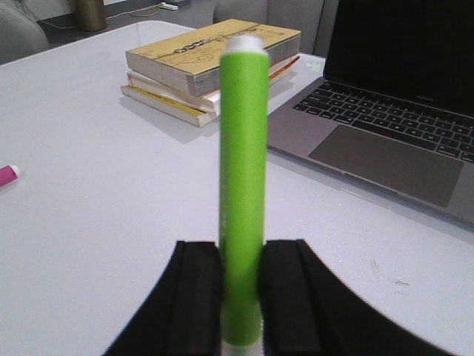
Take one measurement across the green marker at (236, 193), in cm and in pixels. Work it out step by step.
True size ≈ 1.3 cm
Opposite edges: (220, 193), (264, 195)
Size in the image = √((264 − 220)² + (195 − 193)²) = 44 px
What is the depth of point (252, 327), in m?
0.110
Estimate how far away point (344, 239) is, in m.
0.311
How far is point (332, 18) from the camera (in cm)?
89.0
